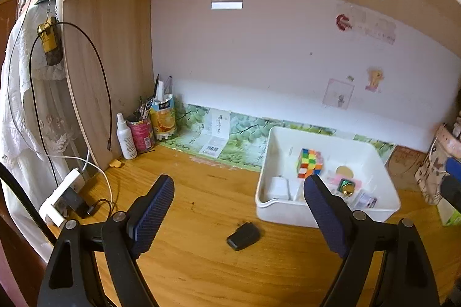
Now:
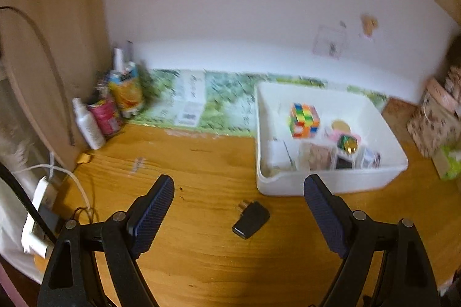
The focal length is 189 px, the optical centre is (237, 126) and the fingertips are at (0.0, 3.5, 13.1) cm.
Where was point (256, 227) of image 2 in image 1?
[247, 242]
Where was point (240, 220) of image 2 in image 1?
[234, 234]
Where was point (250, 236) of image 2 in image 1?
[241, 249]
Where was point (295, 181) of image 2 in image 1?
[288, 209]
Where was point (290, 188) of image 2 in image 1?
[283, 216]
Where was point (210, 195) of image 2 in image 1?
[216, 212]
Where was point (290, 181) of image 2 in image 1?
[284, 208]
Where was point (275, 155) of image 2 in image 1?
[276, 189]
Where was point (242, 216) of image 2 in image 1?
[237, 231]
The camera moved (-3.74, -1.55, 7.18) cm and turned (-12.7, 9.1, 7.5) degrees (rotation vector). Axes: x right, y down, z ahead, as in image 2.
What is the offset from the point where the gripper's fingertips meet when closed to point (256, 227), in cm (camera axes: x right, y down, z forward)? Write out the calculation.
In image 1: (247, 242)
Lens distortion: too large to triangulate
Depth by eye ≈ 24.8 cm
Right of the camera ≈ 2.8 cm
Down from the camera ≈ 14.8 cm
From the fingertips = (right, down, depth) - fingertips = (2.8, 14.8, 24.8) - (0.0, 3.5, 13.1) = (2.8, 11.3, 11.7) cm
Between the fingers? no
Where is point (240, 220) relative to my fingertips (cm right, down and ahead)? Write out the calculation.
In image 1: (234, 234)
Lens distortion: too large to triangulate
Depth by eye ≈ 25.3 cm
Right of the camera ≈ 0.5 cm
Down from the camera ≈ 13.9 cm
From the fingertips = (right, down, depth) - fingertips = (0.5, 13.9, 25.3) - (0.0, 3.5, 13.1) = (0.5, 10.4, 12.2) cm
Between the fingers? no
